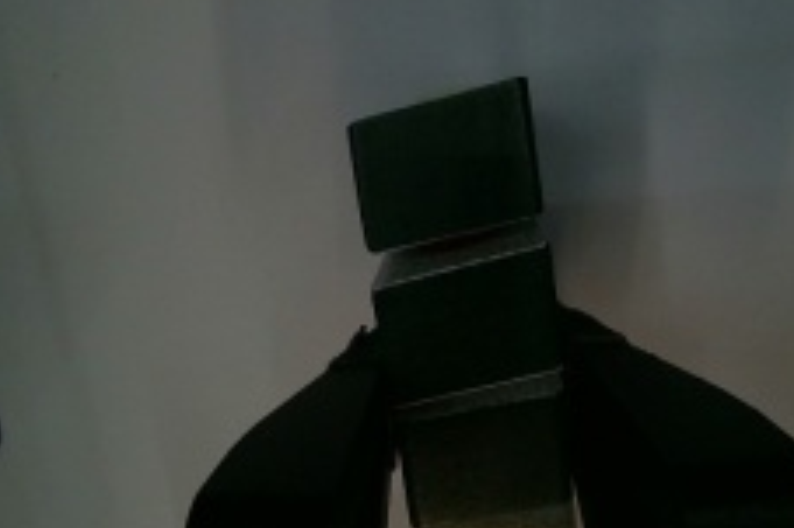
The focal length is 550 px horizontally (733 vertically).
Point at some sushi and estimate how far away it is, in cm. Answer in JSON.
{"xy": [452, 180], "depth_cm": 10.4}
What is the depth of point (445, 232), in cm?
10.5
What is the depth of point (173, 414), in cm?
19.1
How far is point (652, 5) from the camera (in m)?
0.130
